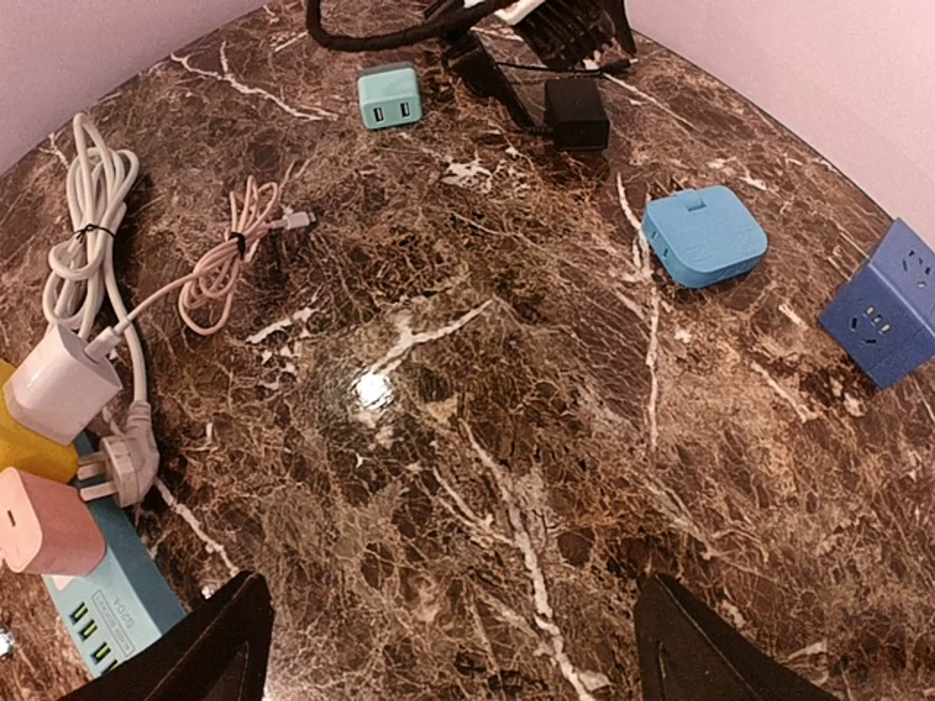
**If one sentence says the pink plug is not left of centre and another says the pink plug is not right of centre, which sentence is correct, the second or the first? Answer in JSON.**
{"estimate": "the second"}

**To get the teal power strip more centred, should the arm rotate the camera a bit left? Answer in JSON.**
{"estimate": "yes"}

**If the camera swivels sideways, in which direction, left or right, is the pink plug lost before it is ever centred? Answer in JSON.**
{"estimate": "right"}

